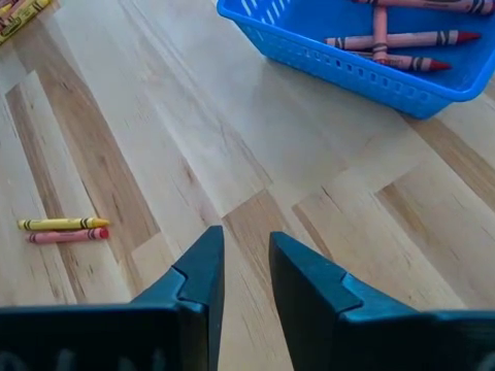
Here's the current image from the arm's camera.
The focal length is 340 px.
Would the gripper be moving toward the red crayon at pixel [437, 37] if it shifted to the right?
Yes
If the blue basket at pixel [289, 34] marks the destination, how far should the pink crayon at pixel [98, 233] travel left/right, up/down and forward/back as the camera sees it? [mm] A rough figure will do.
134 to the right; 122 up; 73 back
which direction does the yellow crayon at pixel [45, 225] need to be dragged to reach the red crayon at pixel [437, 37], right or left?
right
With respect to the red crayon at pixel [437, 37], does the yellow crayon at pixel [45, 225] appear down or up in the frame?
down
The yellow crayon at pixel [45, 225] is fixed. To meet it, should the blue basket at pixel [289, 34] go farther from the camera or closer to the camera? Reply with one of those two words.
farther
